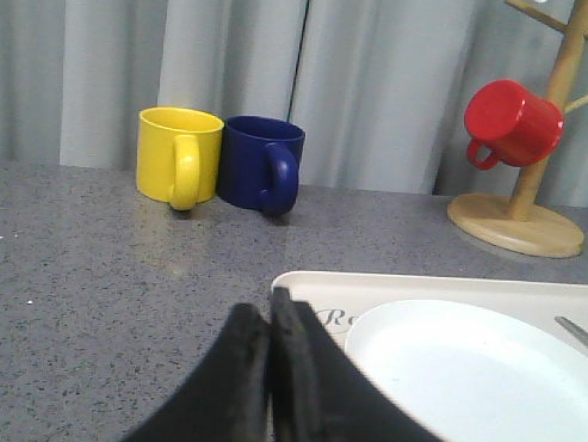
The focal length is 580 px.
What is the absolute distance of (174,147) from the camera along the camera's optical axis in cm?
57.6

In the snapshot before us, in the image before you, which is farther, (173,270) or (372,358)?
(173,270)

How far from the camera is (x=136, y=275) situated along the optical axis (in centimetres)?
46.7

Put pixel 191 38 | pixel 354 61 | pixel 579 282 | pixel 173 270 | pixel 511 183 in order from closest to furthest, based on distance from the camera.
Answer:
pixel 173 270 → pixel 579 282 → pixel 191 38 → pixel 354 61 → pixel 511 183

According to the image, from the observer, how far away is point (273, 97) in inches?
26.54

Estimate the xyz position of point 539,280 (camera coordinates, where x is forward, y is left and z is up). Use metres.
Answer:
(0.578, -0.236, -0.056)

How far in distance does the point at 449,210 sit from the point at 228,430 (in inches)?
25.67

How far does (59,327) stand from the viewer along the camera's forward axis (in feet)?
1.278

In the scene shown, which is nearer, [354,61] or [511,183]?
[354,61]

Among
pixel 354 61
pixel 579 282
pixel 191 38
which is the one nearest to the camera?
pixel 579 282

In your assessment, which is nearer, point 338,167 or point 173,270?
point 173,270

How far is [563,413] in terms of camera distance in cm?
39.6

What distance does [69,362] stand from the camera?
0.361 m

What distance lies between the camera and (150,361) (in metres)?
0.374

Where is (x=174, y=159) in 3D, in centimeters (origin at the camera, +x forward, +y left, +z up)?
(57.2, 11.8, 6.1)

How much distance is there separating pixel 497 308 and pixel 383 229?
15.9 cm

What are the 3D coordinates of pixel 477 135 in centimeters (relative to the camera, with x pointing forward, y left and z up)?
(59.5, -18.4, 8.6)

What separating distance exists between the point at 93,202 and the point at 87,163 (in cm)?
10.5

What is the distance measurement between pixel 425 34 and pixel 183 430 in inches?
26.06

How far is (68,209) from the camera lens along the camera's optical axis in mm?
556

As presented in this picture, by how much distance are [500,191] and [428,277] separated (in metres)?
0.317

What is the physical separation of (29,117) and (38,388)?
16.34 inches

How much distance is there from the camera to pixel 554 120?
1.939 ft
